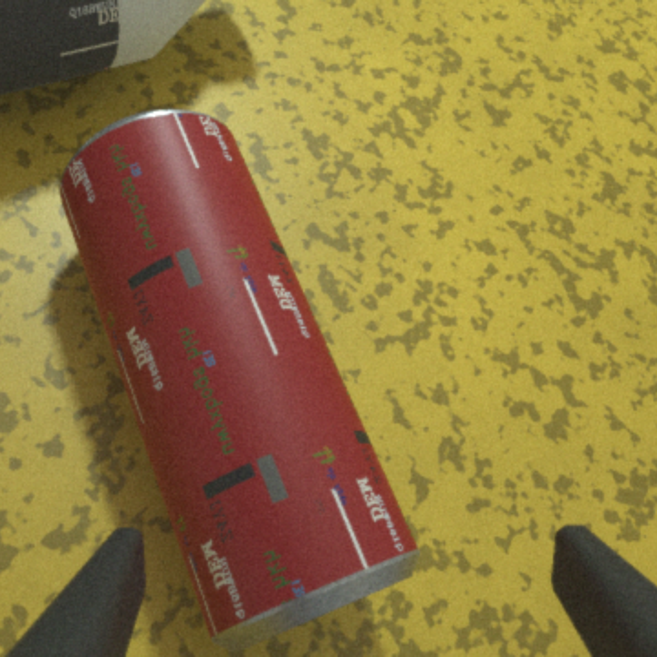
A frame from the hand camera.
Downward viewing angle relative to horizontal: 58 deg
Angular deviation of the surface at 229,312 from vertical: 83 deg
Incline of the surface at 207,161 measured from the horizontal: 16 deg
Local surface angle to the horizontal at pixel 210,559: 64 deg
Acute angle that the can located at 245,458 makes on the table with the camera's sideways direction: 66 deg
